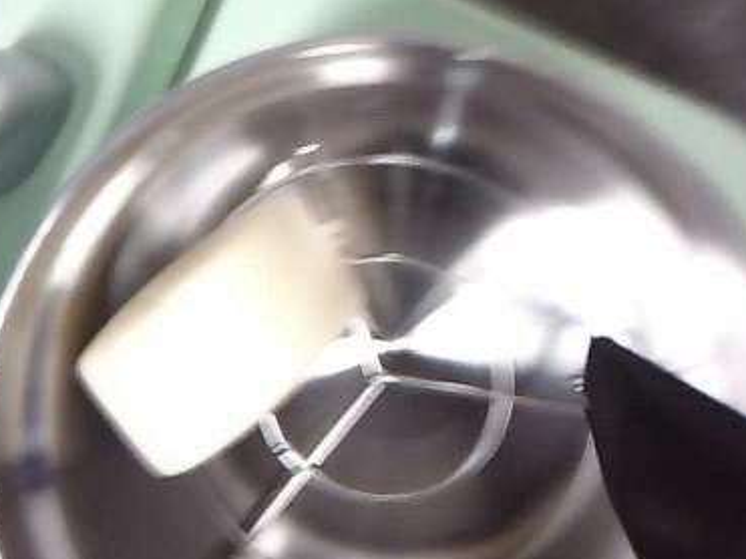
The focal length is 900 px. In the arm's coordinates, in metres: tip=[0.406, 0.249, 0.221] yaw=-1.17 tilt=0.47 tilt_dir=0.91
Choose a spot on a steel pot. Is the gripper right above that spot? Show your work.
Steel pot: at (702, 278)
Where the gripper would land: (356, 302)
Gap right in the image: about 0.063 m
Gap up in the image: about 0.010 m
Image right, in the arm's axes = (cos(yaw), sin(yaw)) = (cos(-1.17), sin(-1.17)) = (0.390, -0.921)
Image up, in the arm's axes = (-sin(yaw), cos(yaw)) = (0.921, 0.390)
Move = gap right * image right + gap up * image up = 0.063 * (0.390, -0.921) + 0.010 * (0.921, 0.390) = (0.034, -0.054) m
New position = tip + move = (0.406, 0.249) + (0.034, -0.054) = (0.440, 0.195) m
Distance to move = sqrt(0.034^2 + (-0.054)^2) = 0.064 m
Lined up (within 0.02 m)? 0.064 >= 0.02, so no
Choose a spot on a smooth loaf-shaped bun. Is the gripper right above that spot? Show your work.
Smooth loaf-shaped bun: at (214, 332)
Where the gripper would land: (356, 302)
Gap right in the image: about -0.026 m
Gap up in the image: about -0.005 m
Image right, in the arm's axes = (cos(yaw), sin(yaw)) = (cos(-1.17), sin(-1.17)) = (0.390, -0.921)
Image up, in the arm's axes = (-sin(yaw), cos(yaw)) = (0.921, 0.390)
Move = gap right * image right + gap up * image up = -0.026 * (0.390, -0.921) + (-0.005) * (0.921, 0.390) = (-0.015, 0.022) m
New position = tip + move = (0.406, 0.249) + (-0.015, 0.022) = (0.391, 0.271) m
Distance to move = sqrt((-0.015)^2 + 0.022^2) = 0.027 m
Lined up (within 0.02 m)? 0.027 >= 0.02, so no
